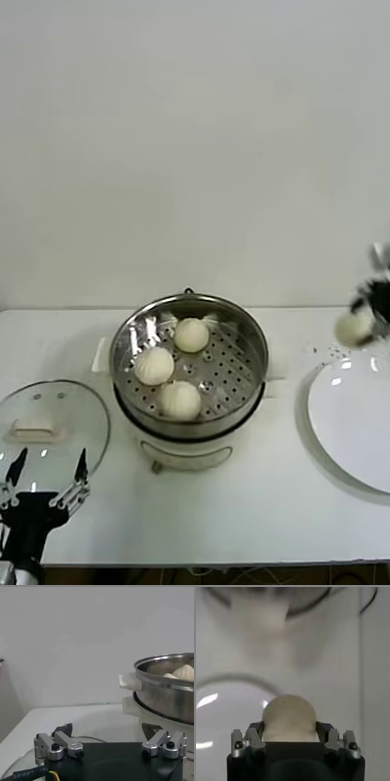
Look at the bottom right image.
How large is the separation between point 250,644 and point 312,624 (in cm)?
18.1

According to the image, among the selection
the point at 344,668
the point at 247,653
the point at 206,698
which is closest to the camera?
the point at 206,698

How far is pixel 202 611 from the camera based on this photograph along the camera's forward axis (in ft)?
1.340

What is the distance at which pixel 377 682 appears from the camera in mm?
451

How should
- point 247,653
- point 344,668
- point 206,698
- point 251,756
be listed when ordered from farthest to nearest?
point 344,668
point 247,653
point 206,698
point 251,756

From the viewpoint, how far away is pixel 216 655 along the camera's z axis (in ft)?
1.333

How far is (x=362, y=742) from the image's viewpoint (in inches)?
18.97

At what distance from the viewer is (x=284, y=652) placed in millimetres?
453

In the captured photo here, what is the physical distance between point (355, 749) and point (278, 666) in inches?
12.76

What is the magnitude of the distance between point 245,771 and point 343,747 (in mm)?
90

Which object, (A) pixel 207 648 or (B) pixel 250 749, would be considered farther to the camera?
(A) pixel 207 648

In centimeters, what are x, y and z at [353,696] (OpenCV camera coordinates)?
(16.7, 3.5, 49.2)

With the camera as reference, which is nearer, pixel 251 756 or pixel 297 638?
pixel 251 756

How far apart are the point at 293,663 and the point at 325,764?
1.118 feet

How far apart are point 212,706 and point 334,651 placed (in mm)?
351

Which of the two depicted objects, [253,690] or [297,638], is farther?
[297,638]

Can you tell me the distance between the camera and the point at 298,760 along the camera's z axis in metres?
0.134

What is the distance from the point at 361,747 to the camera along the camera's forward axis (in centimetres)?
48.0

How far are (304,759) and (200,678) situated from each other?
0.348 m

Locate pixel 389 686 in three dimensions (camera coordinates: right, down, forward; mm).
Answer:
(223, 7, 413)

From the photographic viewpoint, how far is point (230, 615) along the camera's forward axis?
0.426m

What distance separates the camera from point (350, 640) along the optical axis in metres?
0.507

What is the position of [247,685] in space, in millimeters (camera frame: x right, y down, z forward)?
(-106, 4, 396)
